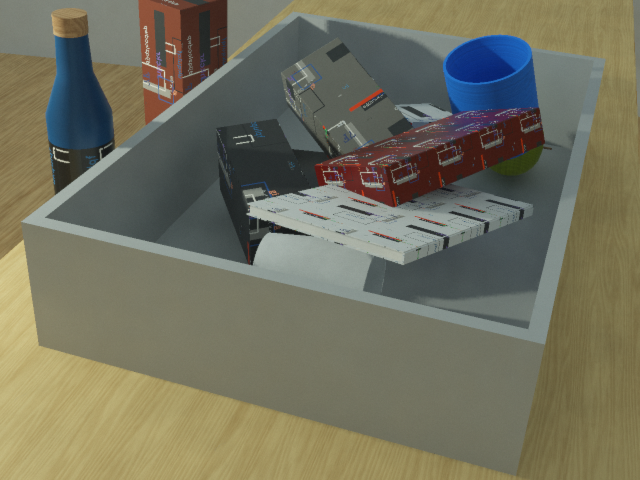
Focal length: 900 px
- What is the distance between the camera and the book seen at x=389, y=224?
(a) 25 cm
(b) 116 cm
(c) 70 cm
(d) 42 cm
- (c) 70 cm
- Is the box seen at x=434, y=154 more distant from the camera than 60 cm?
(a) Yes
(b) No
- (a) Yes
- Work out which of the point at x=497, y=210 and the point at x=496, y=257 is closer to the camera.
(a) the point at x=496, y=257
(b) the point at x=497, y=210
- (b) the point at x=497, y=210
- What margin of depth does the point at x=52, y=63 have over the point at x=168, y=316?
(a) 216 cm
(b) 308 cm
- (b) 308 cm
